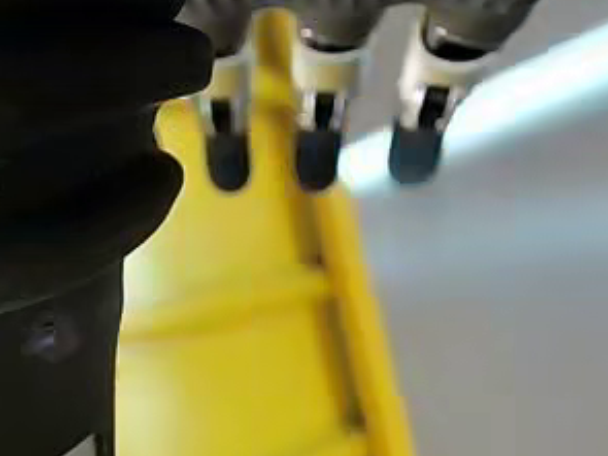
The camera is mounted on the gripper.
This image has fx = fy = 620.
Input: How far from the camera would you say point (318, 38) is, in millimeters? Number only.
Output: 150
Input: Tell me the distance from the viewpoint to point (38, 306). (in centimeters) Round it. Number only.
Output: 7
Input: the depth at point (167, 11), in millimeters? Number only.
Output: 71
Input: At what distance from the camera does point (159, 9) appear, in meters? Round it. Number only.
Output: 0.07
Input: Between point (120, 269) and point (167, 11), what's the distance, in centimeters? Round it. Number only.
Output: 3
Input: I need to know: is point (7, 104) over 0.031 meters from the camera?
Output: yes
